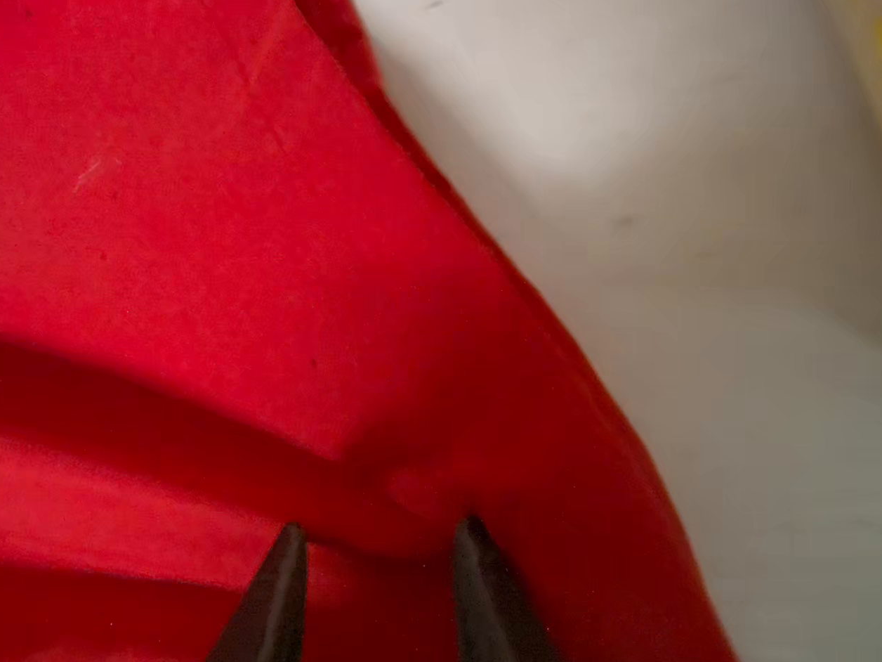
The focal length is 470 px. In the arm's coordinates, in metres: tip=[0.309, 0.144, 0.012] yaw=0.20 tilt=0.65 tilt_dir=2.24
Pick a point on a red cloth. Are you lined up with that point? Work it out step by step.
Red cloth: pixel (121, 308)
Where the gripper would land if it went straight down: (389, 528)
Error right in the picture: about -0.070 m
Error up in the picture: about 0.045 m
Picture right, in the arm's axes = (cos(yaw), sin(yaw)) = (cos(0.20), sin(0.20)) = (0.980, 0.199)
Picture up, in the arm's axes = (-sin(yaw), cos(yaw)) = (-0.199, 0.980)
Move = error right * picture right + error up * picture up = -0.070 * (0.980, 0.199) + 0.045 * (-0.199, 0.980) = (-0.078, 0.030) m
Target = tip + move = (0.309, 0.144) + (-0.078, 0.030) = (0.231, 0.174) m
Length of the move = sqrt((-0.078)^2 + 0.030^2) = 0.084 m
Lined up (within 0.02 m)? 0.084 >= 0.02, so no
